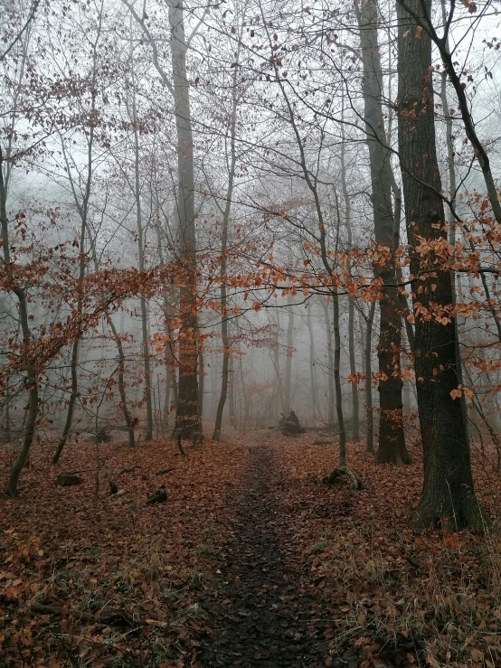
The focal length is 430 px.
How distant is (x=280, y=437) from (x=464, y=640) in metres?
15.4

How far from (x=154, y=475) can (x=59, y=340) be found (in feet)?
14.1

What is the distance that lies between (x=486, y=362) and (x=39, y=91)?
1058 centimetres

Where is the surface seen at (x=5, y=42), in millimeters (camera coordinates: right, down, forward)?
(-4997, -5967, 8836)

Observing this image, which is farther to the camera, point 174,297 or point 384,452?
point 174,297

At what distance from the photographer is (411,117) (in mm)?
5348

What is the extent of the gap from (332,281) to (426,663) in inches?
135

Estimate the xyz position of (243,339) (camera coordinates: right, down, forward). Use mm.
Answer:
(-238, 191, 15203)

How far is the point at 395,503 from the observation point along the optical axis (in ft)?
21.8

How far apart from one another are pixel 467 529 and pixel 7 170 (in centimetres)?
1468

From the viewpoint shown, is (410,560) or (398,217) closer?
(410,560)

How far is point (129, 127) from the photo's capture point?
12000 mm

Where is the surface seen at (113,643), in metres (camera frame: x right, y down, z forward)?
(-1.07, 2.42, 3.38)

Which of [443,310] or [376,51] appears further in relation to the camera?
[376,51]

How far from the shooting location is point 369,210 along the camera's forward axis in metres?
16.4

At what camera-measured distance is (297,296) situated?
2470 cm

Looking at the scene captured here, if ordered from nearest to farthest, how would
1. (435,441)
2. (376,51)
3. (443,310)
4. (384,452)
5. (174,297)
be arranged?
(443,310) < (435,441) < (376,51) < (384,452) < (174,297)

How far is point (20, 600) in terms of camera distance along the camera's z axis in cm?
378

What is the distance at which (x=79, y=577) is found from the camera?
441 cm

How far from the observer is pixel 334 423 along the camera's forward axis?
66.8 feet

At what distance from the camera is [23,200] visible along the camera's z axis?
15703 mm

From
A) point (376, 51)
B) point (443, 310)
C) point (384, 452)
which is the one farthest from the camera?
point (384, 452)

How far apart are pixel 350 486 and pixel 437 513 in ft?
8.19
